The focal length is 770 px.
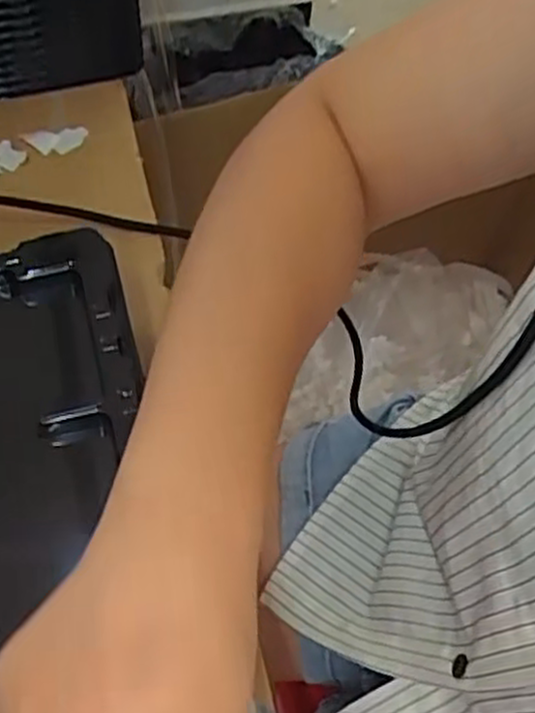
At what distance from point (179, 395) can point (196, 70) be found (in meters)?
1.303

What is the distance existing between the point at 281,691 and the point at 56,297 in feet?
1.155

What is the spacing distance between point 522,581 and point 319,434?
263 mm

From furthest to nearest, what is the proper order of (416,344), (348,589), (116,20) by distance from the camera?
(416,344) → (116,20) → (348,589)

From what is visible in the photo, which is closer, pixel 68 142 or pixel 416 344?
pixel 68 142

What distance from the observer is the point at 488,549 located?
35.9 centimetres

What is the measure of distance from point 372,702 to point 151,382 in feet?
0.912

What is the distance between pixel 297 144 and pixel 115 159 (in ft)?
0.746

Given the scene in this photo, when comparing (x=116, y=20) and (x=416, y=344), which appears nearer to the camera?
(x=116, y=20)

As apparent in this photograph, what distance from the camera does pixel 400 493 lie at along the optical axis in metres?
0.517

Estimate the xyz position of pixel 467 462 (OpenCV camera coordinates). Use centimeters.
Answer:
(9.1, 5.2, 37.2)

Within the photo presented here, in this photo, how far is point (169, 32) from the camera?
5.034ft

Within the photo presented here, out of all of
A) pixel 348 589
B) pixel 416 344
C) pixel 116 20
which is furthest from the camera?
pixel 416 344

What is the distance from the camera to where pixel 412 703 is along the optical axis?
1.425 ft

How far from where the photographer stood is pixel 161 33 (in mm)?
1549

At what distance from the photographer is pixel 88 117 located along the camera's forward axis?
55.2 centimetres

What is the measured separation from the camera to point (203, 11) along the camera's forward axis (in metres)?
1.559

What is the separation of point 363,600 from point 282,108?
301 millimetres

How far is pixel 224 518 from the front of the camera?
0.802 ft

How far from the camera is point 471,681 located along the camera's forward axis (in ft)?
1.241

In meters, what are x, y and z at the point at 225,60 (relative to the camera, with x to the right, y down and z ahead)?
(-0.085, -0.520, 1.477)

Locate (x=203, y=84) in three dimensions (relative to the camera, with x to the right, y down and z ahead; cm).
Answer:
(-12.3, -47.2, 144.9)
